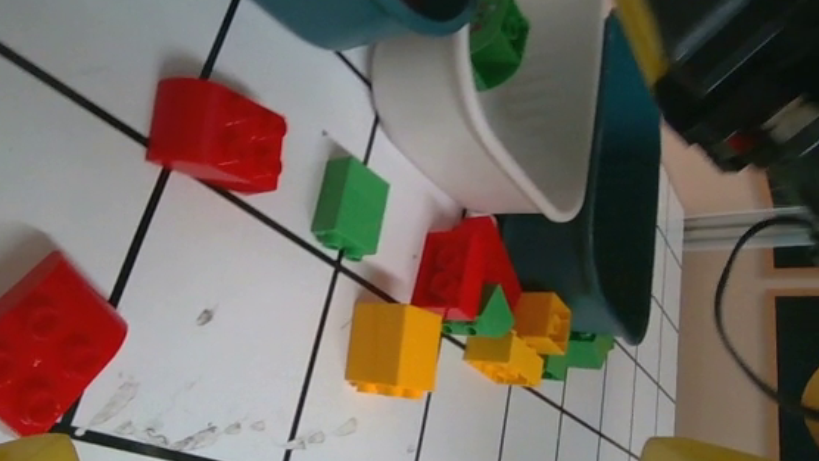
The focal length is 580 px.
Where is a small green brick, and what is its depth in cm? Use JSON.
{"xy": [352, 205], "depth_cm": 27.1}
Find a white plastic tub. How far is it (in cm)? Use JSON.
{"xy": [470, 146], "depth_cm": 28.7}
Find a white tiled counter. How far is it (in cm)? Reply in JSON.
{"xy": [15, 72], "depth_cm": 17.7}
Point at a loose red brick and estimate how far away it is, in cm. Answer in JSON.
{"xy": [30, 342], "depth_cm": 15.9}
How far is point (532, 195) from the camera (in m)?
0.306
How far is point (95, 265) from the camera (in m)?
0.192
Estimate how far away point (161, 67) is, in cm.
21.5
